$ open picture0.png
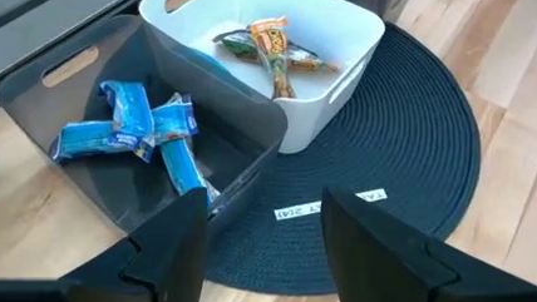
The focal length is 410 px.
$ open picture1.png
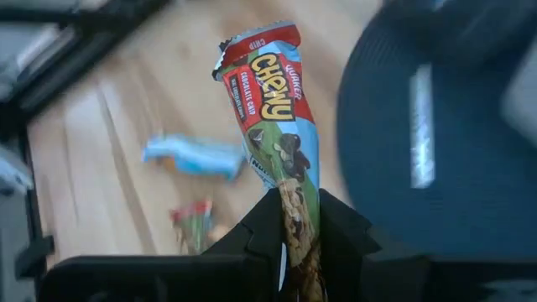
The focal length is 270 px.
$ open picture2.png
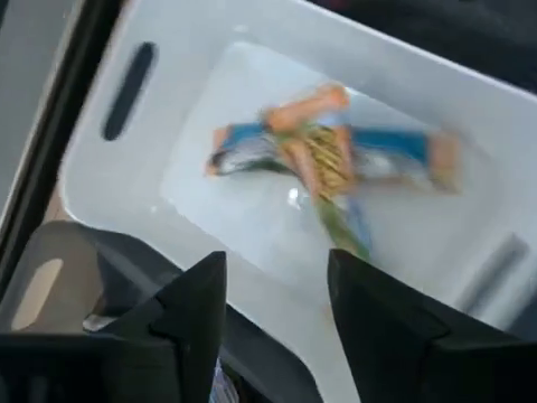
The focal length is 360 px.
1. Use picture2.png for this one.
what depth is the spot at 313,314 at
20.5 cm.
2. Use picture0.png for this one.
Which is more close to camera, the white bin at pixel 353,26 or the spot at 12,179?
The spot at 12,179.
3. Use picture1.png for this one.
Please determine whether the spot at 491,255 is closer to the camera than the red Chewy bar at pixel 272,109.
No.
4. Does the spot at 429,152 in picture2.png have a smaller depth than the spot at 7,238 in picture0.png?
Yes.
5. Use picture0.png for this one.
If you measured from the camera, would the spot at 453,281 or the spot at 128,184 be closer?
The spot at 453,281.
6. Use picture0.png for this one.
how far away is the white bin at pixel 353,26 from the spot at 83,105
26.3 cm.
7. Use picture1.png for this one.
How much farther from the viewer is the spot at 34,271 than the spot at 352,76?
6.3 cm.
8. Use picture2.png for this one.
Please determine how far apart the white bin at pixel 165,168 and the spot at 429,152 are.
15.8 cm.
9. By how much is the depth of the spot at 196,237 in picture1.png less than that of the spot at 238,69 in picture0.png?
18.6 cm.
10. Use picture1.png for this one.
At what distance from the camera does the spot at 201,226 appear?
24.2 cm.
